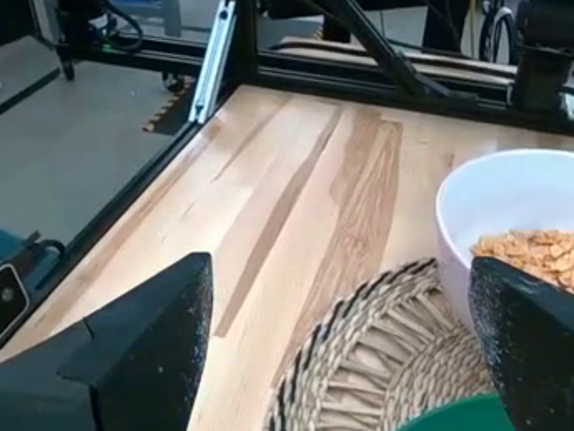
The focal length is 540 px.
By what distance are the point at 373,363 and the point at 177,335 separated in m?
0.303

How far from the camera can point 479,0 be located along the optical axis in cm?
97.4

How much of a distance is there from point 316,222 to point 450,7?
2.154 feet

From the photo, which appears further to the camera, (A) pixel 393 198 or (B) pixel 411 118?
(B) pixel 411 118

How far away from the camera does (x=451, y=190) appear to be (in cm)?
37.1

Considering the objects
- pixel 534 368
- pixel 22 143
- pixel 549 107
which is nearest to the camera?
pixel 534 368

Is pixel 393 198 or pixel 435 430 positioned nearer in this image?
pixel 435 430

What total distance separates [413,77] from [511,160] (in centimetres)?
25.9

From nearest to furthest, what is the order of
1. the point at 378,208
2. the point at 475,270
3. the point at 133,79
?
1. the point at 475,270
2. the point at 378,208
3. the point at 133,79

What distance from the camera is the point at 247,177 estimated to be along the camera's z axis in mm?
536

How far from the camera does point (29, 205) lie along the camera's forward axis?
1781mm

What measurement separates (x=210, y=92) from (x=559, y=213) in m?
0.393

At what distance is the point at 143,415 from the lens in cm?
7.3

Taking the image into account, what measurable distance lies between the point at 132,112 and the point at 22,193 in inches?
25.49

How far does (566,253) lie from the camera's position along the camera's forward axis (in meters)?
0.383

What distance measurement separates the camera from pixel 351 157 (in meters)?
0.564

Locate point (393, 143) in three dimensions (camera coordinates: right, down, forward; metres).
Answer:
(0.117, -0.079, 0.586)

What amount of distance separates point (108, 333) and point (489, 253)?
1.218 ft

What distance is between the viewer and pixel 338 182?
529mm

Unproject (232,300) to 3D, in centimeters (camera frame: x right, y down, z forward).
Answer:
(-4.1, 6.3, 41.2)

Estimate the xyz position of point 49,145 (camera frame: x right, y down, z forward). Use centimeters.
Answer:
(-92.2, -27.3, 209.0)

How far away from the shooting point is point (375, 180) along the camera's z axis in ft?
1.745
